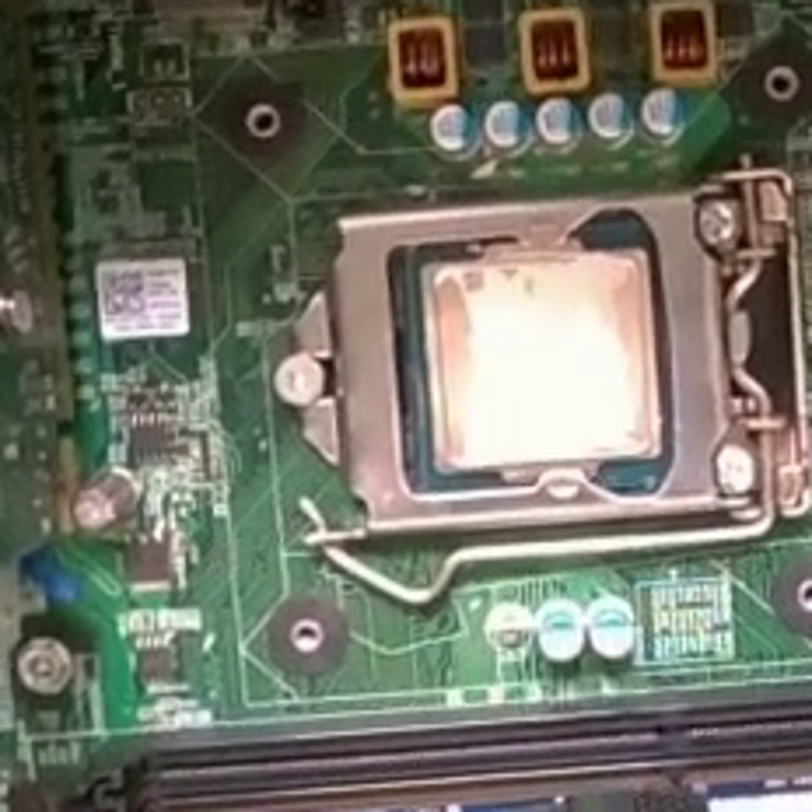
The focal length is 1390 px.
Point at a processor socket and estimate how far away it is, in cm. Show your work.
Position in the image: (565, 365)
Endpoints: (277, 387), (801, 349)
Apparent size = √((801 - 277)² + (387 - 349)²) = 525 px
Real size ≈ 7.6 cm
Depth = focal length · real size / apparent size = 1390 · 7.6 / 525 = 20.1 cm
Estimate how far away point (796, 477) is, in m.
0.20
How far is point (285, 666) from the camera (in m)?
0.20
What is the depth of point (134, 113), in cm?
20.0
